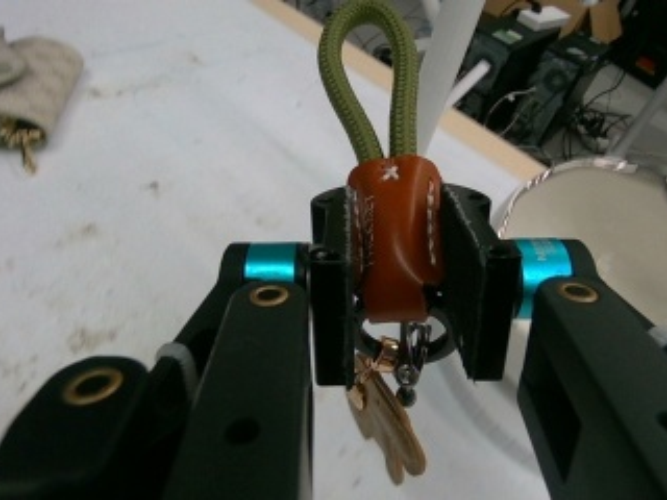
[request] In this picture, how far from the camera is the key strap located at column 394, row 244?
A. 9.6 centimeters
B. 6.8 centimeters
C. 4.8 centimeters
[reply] A.
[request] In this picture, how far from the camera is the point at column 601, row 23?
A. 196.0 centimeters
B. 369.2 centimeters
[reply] A.
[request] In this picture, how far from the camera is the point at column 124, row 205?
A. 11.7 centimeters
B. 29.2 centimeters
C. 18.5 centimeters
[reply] B.
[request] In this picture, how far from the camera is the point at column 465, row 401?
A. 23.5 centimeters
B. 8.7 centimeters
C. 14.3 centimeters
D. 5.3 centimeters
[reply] A.
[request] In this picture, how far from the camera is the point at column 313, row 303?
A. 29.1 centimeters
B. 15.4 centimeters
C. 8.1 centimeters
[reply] C.
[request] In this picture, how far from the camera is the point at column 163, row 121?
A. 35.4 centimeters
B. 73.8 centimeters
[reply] A.
